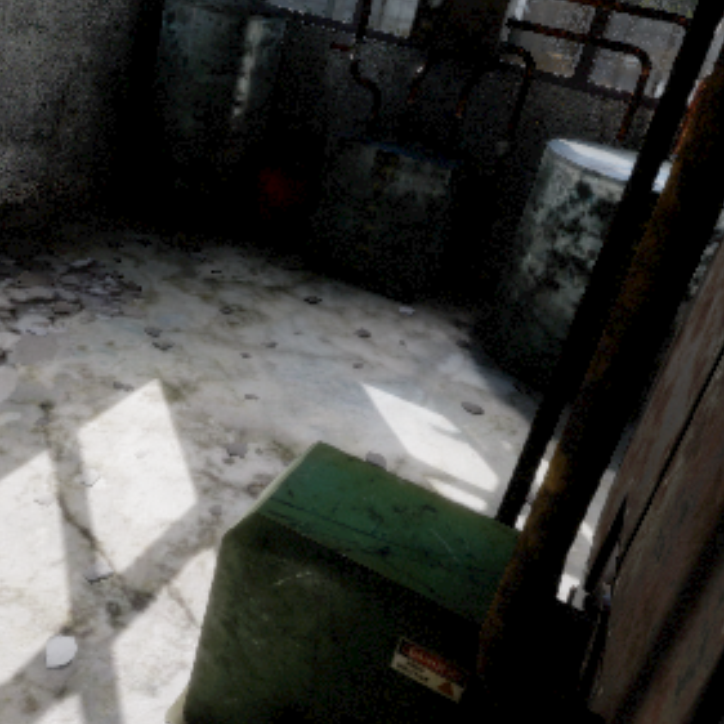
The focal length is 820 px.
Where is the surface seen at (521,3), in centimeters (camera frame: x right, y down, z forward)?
(724, -1692, 3897)

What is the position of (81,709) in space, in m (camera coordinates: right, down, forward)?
(-1.36, 1.65, 3.92)

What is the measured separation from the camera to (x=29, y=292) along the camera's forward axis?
7278 mm

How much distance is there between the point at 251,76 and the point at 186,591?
6.29 meters

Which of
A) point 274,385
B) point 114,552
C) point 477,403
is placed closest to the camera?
point 114,552

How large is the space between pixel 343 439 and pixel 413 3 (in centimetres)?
3860

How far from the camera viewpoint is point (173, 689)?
13.7 feet

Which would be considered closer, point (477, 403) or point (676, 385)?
point (676, 385)

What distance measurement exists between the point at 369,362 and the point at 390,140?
9.72 feet

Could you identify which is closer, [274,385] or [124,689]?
[124,689]

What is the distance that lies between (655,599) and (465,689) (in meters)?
1.13

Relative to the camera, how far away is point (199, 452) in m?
5.97

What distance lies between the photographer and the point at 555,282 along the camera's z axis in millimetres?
8010

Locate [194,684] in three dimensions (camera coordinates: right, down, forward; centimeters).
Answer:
(-81, 150, 392)

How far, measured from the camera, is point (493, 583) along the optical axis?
11.5 ft

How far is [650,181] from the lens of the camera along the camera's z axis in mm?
4182

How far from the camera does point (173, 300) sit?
318 inches

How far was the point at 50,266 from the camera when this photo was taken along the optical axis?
315 inches

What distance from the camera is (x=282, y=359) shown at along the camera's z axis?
24.9 ft

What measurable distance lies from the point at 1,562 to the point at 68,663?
0.81 meters

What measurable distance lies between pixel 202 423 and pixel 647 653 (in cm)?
444

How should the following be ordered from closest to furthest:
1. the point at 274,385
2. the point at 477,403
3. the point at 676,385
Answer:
the point at 676,385 → the point at 274,385 → the point at 477,403

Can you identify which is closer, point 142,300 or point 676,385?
point 676,385
